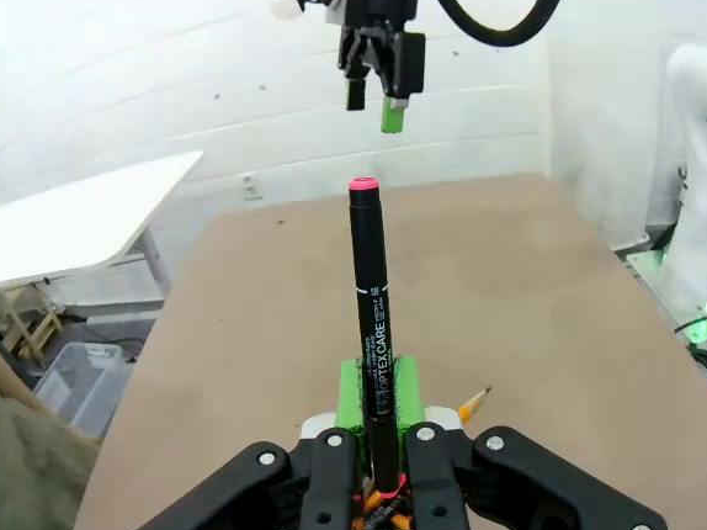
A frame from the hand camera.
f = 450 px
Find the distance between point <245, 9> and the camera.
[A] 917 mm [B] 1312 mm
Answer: B
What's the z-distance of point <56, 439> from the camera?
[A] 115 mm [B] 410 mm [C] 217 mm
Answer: B
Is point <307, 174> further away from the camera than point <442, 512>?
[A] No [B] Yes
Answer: B
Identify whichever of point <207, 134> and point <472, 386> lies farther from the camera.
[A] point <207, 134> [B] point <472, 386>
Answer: A
